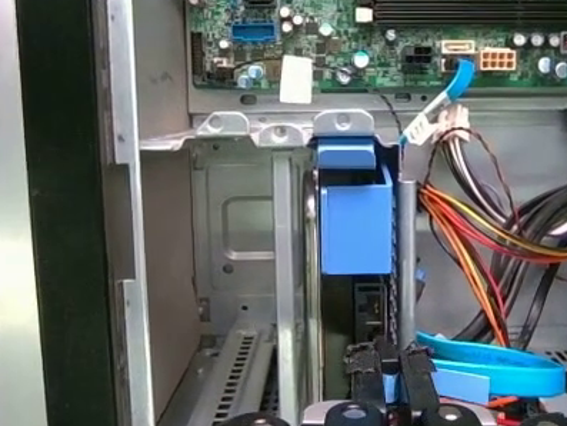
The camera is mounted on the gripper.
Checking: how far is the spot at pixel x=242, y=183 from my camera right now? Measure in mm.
326 mm

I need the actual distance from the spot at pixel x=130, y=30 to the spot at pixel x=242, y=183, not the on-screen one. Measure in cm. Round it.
18 cm

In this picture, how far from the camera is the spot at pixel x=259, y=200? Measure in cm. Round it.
33 cm

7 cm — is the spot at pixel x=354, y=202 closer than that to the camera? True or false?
false

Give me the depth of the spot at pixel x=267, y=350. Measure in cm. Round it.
30 cm

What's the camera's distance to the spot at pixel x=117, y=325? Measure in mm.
163 mm

